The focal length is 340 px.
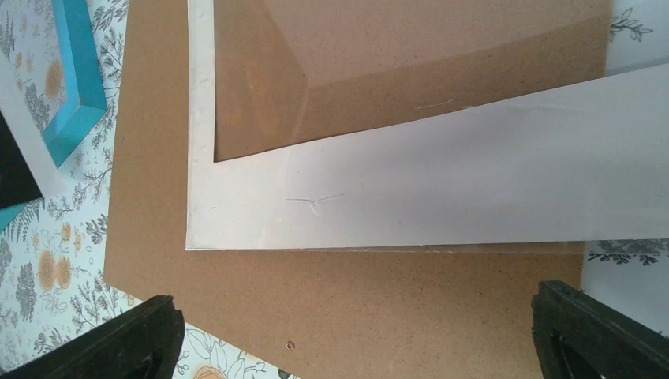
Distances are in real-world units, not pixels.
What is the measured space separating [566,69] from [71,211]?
0.39 meters

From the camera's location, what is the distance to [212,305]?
0.20 m

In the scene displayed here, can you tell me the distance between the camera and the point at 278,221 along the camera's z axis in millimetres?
172

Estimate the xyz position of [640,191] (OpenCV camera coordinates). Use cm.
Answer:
(9.2, 0.0, 10.1)

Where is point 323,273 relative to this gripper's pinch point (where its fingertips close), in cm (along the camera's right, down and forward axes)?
(-0.8, 0.4, 6.3)

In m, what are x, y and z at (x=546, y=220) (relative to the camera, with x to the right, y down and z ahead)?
(0.071, 0.009, 0.114)

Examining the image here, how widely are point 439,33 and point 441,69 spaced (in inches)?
0.59

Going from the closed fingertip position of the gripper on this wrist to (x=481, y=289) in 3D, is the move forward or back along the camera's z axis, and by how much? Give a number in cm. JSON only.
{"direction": "forward", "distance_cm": 2.7}

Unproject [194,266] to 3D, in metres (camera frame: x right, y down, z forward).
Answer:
(-0.087, 0.045, 0.207)

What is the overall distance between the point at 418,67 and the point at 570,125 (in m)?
0.06

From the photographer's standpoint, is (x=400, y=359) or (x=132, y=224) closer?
(x=400, y=359)

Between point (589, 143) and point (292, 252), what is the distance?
12.8 centimetres

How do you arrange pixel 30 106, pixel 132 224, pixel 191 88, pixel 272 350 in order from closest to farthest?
pixel 272 350 → pixel 191 88 → pixel 132 224 → pixel 30 106

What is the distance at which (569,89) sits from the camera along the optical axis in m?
0.11

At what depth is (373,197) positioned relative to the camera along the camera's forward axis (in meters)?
0.15

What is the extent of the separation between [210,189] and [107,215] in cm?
13.8

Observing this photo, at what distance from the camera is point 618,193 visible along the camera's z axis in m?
0.10

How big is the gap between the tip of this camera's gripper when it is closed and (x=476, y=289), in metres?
0.06

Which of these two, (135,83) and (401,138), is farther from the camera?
(135,83)

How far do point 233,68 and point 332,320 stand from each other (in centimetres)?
14.9

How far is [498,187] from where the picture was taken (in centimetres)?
12.2

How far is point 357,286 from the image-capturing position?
149 millimetres

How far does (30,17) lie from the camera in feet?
1.29

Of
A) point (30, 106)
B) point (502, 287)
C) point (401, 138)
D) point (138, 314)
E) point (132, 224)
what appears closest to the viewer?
point (138, 314)

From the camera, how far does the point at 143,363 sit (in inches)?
3.06

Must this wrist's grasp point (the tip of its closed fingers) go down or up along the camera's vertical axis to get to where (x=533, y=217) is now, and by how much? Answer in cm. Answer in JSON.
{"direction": "up", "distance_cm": 2.5}
